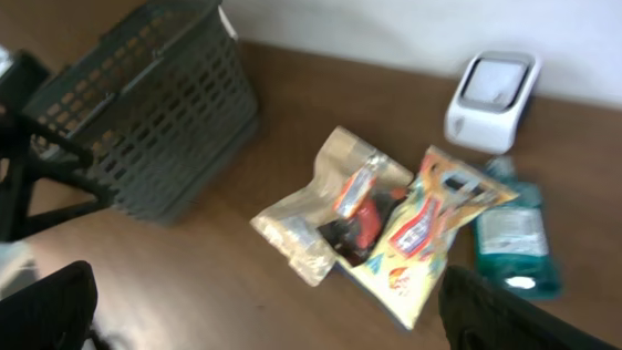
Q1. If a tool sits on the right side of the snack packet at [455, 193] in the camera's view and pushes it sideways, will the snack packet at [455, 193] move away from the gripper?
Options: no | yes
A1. no

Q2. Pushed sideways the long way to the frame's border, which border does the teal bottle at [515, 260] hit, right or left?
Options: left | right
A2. left

